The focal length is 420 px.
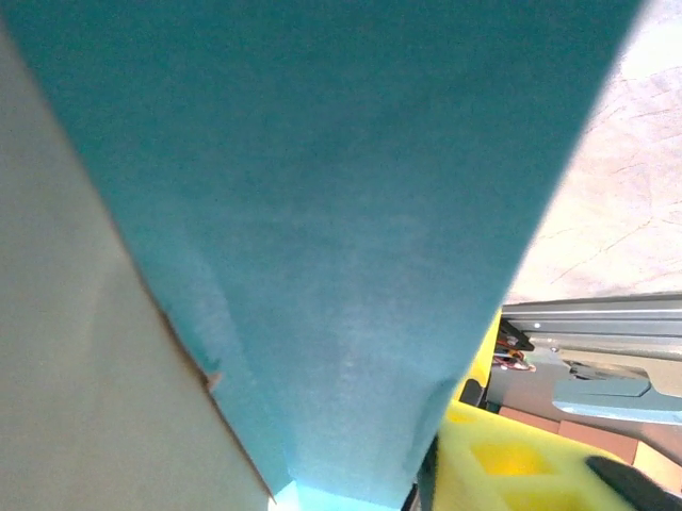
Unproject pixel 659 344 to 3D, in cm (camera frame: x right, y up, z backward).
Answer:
(30.4, -8.2, -39.0)

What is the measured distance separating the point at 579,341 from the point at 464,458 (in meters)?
0.48

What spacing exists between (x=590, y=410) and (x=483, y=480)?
0.48m

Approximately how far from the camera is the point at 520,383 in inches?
28.47

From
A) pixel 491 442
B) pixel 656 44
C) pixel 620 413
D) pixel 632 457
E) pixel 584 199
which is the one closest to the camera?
pixel 491 442

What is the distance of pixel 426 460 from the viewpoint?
0.07 metres

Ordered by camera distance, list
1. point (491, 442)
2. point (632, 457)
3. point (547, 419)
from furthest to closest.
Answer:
1. point (547, 419)
2. point (632, 457)
3. point (491, 442)

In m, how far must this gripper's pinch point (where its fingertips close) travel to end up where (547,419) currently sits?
0.90

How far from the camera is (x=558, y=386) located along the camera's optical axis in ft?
1.58

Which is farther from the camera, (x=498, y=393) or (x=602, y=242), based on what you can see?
(x=498, y=393)

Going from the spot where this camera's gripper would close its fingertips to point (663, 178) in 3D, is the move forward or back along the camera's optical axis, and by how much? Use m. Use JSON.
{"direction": "forward", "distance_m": 0.143}

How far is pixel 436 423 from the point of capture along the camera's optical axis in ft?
0.24

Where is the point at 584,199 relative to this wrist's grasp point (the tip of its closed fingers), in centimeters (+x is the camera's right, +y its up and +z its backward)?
(16.6, 7.4, -18.7)

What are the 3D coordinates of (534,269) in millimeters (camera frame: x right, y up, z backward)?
(184, -12, -387)

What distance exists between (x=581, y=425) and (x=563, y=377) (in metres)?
0.24

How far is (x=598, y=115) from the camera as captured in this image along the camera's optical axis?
0.22 m

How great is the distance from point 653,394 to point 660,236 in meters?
0.21

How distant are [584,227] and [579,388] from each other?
0.806 ft

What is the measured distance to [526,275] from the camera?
401mm

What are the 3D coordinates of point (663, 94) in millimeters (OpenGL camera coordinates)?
(155, 77, -197)

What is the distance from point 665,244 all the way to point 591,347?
0.713 ft

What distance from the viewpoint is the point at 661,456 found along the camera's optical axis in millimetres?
670

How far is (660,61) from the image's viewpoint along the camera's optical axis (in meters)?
0.18

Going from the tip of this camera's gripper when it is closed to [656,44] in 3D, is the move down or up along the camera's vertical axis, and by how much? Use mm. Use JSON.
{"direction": "up", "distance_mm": 127}

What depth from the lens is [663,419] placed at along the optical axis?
0.40 meters

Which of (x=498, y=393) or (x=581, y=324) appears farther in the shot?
(x=498, y=393)
